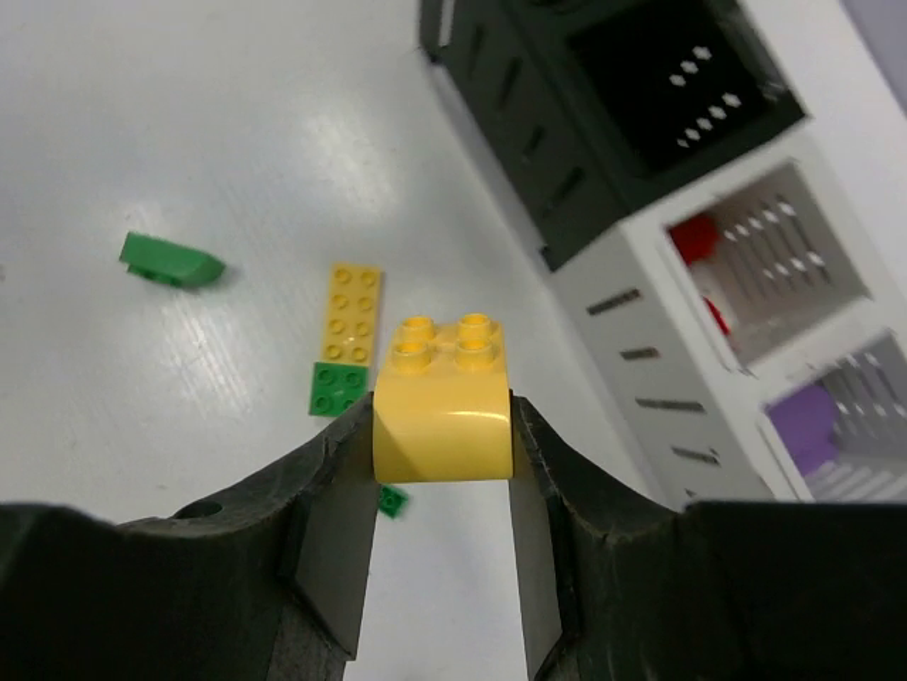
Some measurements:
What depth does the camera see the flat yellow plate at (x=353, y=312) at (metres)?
0.352 metres
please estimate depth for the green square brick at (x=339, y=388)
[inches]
12.9 inches
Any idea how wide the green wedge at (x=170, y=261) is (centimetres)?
2.6 centimetres
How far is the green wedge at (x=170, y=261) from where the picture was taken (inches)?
12.7 inches
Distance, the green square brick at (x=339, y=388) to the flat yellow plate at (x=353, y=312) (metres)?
0.052 metres
